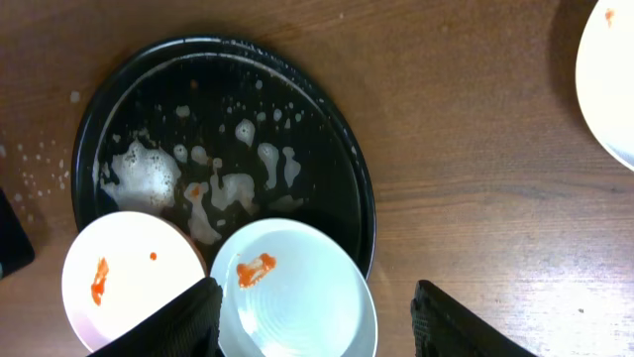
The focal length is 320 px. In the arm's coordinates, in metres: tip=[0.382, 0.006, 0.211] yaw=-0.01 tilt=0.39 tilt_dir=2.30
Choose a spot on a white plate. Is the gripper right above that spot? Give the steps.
White plate: at (304, 313)
Spot straight below the gripper: (377, 183)
Error right in the picture ≈ -0.069 m
Error up in the picture ≈ -0.139 m
Picture right, in the arm's axes = (cos(yaw), sin(yaw)) = (cos(-0.01), sin(-0.01)) = (1.000, -0.010)
Picture up, in the arm's axes = (-sin(yaw), cos(yaw)) = (0.010, 1.000)
Move = error right × picture right + error up × picture up = -0.069 × (1.000, -0.010) + (-0.139) × (0.010, 1.000) = (-0.070, -0.138) m
Goal = tip + move = (0.382, 0.006) + (-0.070, -0.138) = (0.312, -0.132) m
Length of the move = √((-0.070)² + (-0.138)²) = 0.155 m
Lined up (within 0.02 m)? 0.155 ≥ 0.02, so no
